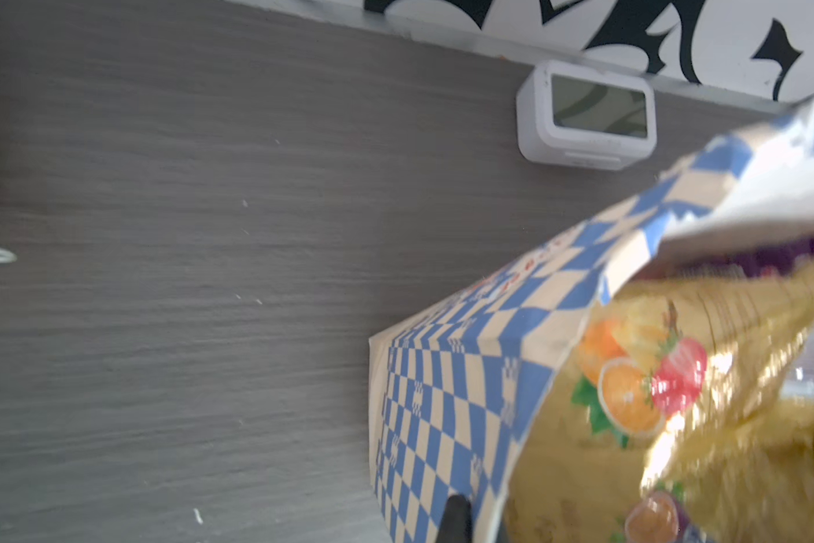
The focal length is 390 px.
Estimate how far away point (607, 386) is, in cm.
18.7
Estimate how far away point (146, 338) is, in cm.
27.4
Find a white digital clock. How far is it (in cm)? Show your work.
Location: (583, 112)
Endpoints: (517, 108), (655, 122)
Span in pixels = sqrt((655 - 517)^2 + (122 - 108)^2) = 139 px
True span: about 14.3 cm
Depth = focal length * true span / span in pixels = 390 * 14.3 / 139 = 40.1 cm
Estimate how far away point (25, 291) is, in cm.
25.5
